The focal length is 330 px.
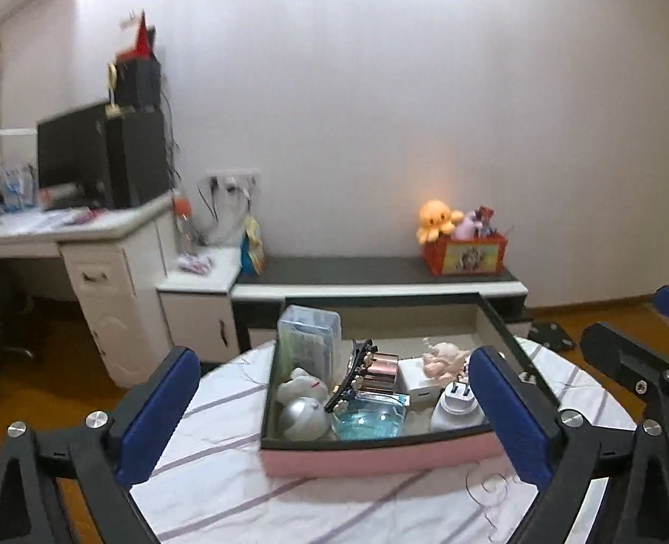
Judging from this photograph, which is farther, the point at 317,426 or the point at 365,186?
the point at 365,186

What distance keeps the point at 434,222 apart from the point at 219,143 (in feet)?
3.074

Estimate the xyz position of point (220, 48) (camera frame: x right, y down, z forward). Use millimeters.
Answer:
(-469, -911, 1073)

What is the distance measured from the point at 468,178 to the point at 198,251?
1.233 meters

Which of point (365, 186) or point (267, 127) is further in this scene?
point (365, 186)

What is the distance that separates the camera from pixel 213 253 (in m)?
1.357

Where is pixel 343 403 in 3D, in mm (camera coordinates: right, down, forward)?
(8, 121, 289)

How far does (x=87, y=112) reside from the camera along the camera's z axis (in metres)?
0.998

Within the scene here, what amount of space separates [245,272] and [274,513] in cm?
113.3

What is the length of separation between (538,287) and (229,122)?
5.754 feet

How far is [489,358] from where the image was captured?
9.8 centimetres

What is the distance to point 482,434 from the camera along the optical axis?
23.6cm

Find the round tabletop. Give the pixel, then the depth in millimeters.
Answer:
(316,534), 198 millimeters

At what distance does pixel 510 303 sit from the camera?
46.23 inches

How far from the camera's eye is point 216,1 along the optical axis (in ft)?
3.212

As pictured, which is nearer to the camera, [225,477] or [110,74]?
[225,477]

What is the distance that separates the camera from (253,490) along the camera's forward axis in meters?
0.231

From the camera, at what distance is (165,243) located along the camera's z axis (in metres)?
1.167
